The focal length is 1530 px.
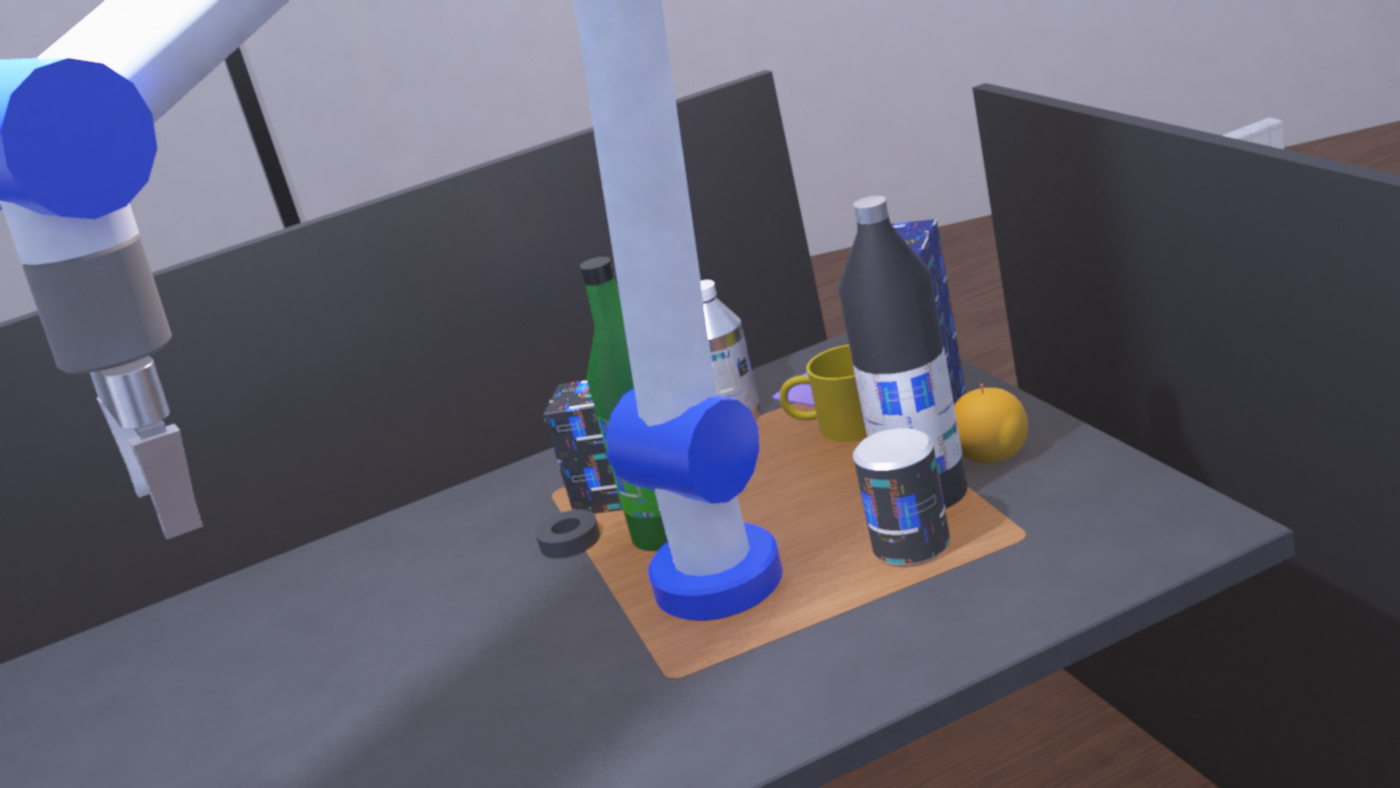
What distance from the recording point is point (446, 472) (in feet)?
6.615

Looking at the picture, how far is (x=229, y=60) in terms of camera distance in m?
3.371

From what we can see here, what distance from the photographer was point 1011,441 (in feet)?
4.996

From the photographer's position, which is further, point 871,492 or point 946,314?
point 946,314

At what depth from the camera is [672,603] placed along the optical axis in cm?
141.5

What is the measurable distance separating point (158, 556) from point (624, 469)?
0.794 meters

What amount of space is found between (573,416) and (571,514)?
106 mm

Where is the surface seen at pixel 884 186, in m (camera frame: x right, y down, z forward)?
(0.488, -0.549, 4.046)

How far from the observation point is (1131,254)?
1736 mm

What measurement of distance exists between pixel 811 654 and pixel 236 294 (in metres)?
0.898

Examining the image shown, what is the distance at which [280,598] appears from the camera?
1.639 metres

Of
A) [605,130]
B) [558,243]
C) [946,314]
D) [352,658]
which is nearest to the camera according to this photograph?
[605,130]

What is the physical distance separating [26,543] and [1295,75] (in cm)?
334.4

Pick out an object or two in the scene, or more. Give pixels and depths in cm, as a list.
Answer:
- bottle (899, 342): 141.8 cm

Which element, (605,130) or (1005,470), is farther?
(1005,470)

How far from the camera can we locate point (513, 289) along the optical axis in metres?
1.976

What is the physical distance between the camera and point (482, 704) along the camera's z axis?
4.500ft

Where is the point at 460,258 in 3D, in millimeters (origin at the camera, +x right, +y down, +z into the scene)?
(-303, -171, 1935)
